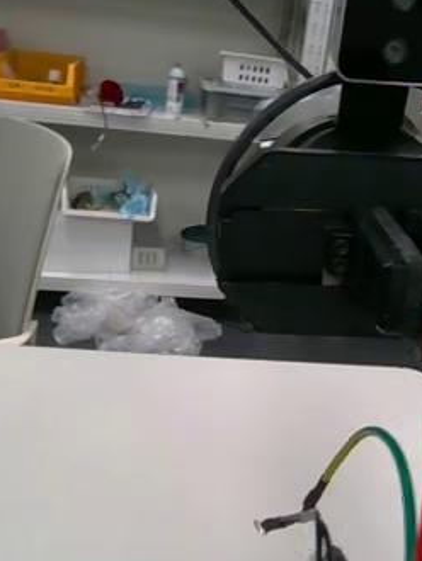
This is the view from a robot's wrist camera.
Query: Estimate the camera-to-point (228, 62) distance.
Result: 2.765 m
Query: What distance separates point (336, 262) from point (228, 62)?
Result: 2.682 m
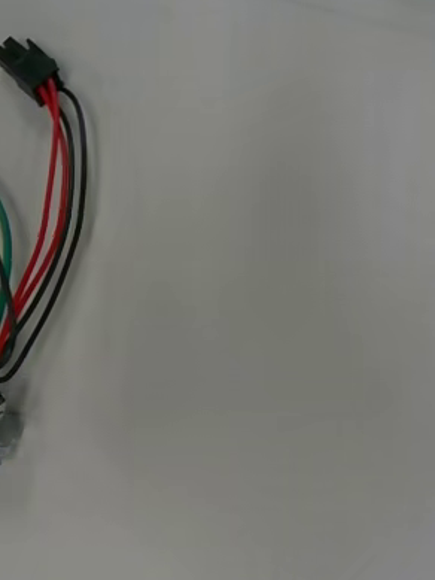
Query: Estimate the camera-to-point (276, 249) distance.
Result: 0.242 m
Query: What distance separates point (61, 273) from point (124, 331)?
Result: 0.033 m
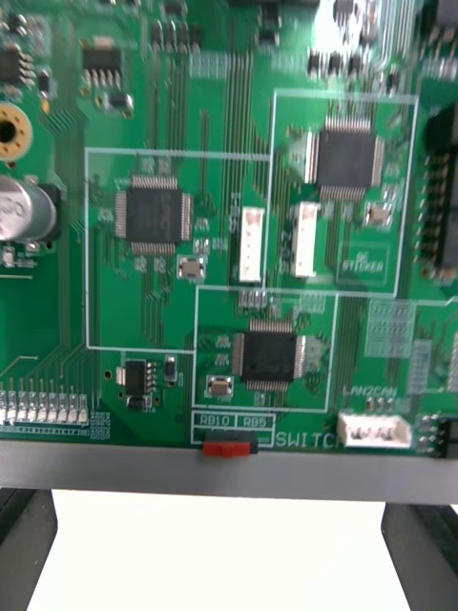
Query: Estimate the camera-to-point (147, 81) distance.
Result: 0.063 m
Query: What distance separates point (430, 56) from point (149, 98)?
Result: 0.048 m
